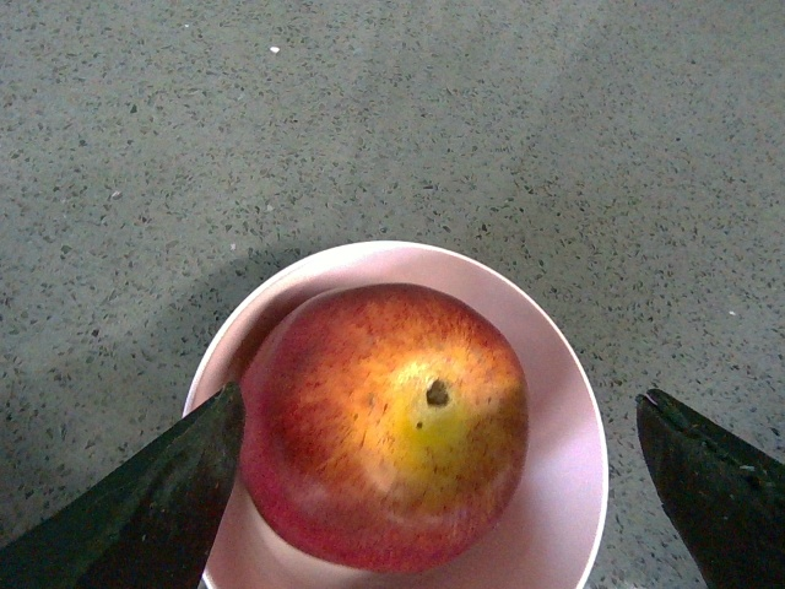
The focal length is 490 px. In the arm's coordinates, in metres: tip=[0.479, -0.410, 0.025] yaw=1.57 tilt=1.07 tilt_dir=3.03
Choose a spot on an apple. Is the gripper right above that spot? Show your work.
Apple: pixel (383, 454)
Going straight down, the gripper lands at: (429, 410)
Gap right in the picture ≈ -0.009 m
Gap up in the picture ≈ -0.009 m
Picture right, in the arm's axes = (cos(yaw), sin(yaw)) = (cos(1.57), sin(1.57)) = (0.001, 1.000)
Picture up, in the arm's axes = (-sin(yaw), cos(yaw)) = (-1.000, 0.001)
Move = gap right × picture right + gap up × picture up = -0.009 × (0.001, 1.000) + (-0.009) × (-1.000, 0.001) = (0.009, -0.009) m
Goal = tip + move = (0.479, -0.410) + (0.009, -0.009) = (0.488, -0.419) m
Distance to move = √(0.009² + (-0.009)²) = 0.013 m
Lined up (within 0.02 m)? 0.013 < 0.02, so yes
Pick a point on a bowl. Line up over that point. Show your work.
Bowl: pixel (543, 542)
Going straight down, the gripper lands at: (429, 410)
Gap right in the picture ≈ 0.046 m
Gap up in the picture ≈ -0.022 m
Picture right, in the arm's axes = (cos(yaw), sin(yaw)) = (cos(1.57), sin(1.57)) = (0.001, 1.000)
Picture up, in the arm's axes = (-sin(yaw), cos(yaw)) = (-1.000, 0.001)
Move = gap right × picture right + gap up × picture up = 0.046 × (0.001, 1.000) + (-0.022) × (-1.000, 0.001) = (0.022, 0.046) m
Goal = tip + move = (0.479, -0.410) + (0.022, 0.046) = (0.501, -0.364) m
Distance to move = √(0.022² + 0.046²) = 0.051 m
Already lined up (within 0.02 m)? 0.051 ≥ 0.02, so no
